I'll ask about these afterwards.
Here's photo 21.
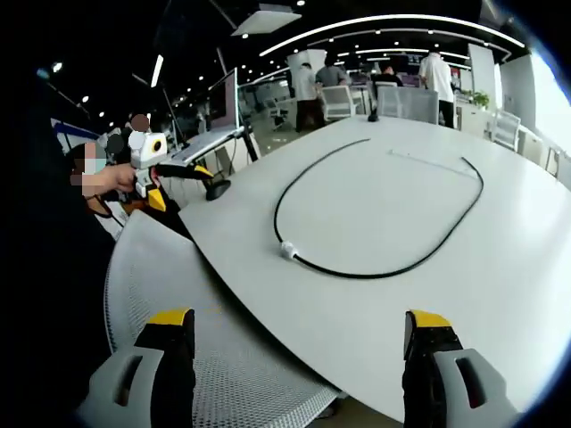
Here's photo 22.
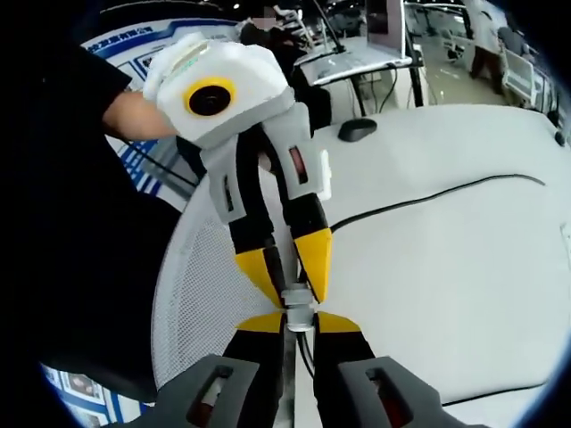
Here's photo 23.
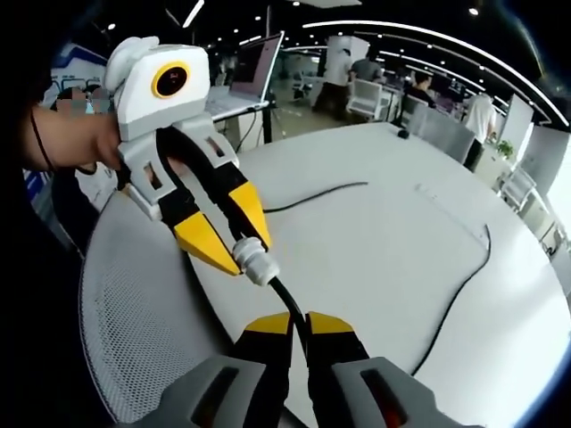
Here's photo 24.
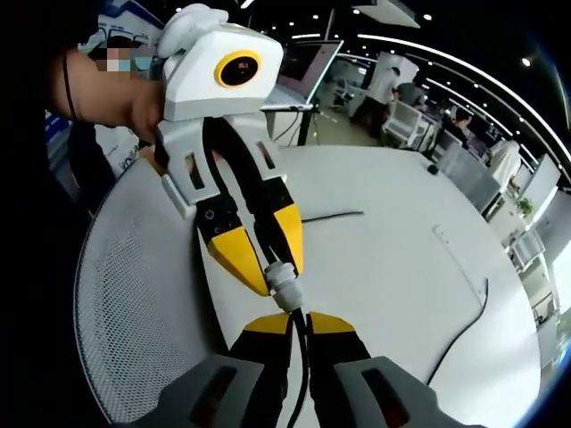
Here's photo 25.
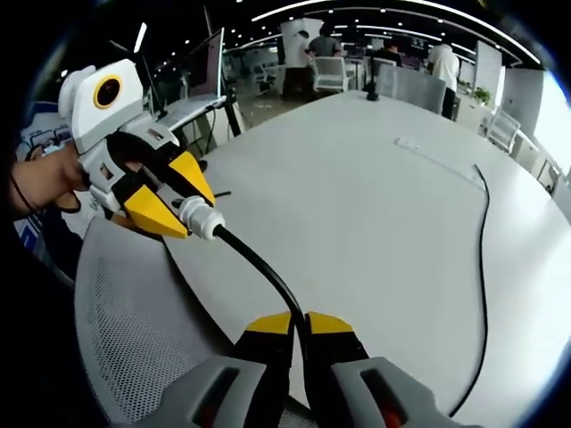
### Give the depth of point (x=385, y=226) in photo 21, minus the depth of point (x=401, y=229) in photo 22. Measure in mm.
66mm

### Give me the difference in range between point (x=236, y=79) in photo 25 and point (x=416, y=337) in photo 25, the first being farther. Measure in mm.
3662mm

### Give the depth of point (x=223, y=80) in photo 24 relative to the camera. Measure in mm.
90mm

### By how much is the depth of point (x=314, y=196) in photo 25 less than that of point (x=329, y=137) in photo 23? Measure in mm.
325mm

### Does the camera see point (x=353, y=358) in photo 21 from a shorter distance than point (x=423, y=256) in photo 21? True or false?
True

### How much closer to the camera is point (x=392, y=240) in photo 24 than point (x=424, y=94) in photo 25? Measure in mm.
299mm

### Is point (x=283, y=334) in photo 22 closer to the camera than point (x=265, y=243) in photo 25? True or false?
True

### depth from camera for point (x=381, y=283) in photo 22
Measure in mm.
221mm

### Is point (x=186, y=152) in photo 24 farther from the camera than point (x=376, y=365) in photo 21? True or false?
False

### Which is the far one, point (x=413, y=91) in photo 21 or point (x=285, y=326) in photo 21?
Point (x=413, y=91) in photo 21

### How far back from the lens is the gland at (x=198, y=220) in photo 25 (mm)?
100mm

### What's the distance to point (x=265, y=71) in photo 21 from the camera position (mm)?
3665mm

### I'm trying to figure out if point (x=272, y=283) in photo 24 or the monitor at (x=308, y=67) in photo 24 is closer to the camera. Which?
Point (x=272, y=283) in photo 24

